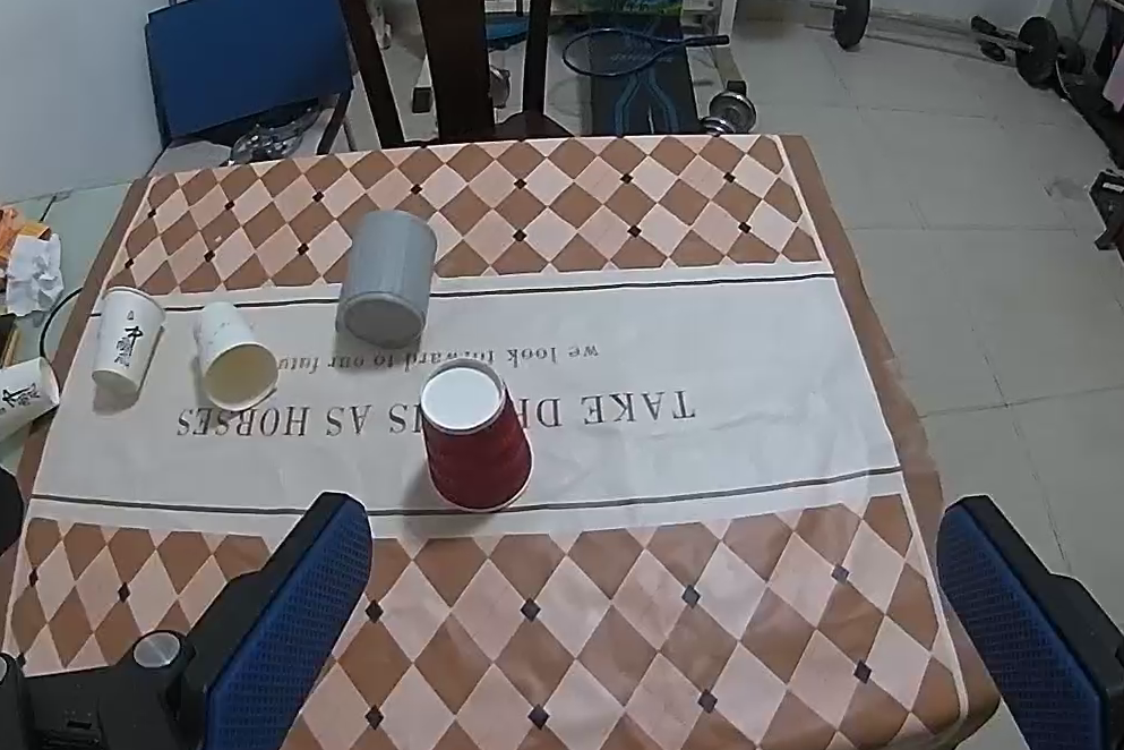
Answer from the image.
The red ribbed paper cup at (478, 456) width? 7.1 cm
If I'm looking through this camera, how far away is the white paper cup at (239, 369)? 54.2 cm
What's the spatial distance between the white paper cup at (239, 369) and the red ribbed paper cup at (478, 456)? 25.7 cm
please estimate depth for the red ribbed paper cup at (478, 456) 47.6 cm
